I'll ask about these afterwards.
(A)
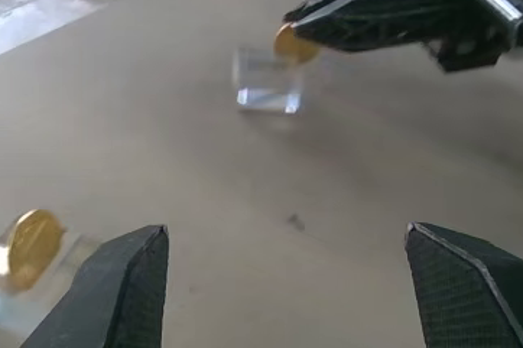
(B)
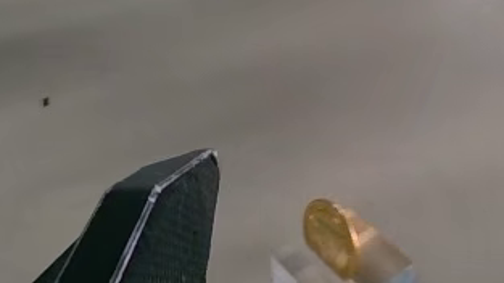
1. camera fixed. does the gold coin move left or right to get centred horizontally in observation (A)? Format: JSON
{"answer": "right"}
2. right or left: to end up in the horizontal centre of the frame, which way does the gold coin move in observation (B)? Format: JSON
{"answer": "left"}
